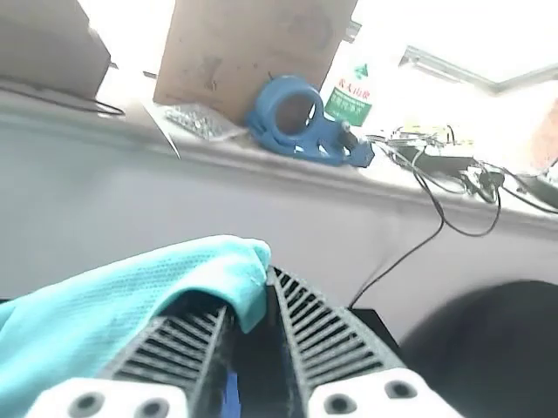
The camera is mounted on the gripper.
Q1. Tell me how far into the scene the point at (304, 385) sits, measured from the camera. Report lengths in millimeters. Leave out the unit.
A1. 81

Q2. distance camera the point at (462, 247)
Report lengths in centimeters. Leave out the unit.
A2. 67.9

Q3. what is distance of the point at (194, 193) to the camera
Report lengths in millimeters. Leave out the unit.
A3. 475

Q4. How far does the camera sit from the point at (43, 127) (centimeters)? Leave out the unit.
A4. 38.8

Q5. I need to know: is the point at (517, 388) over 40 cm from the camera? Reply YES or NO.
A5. YES.

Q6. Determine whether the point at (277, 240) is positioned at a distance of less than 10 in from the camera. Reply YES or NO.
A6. NO.

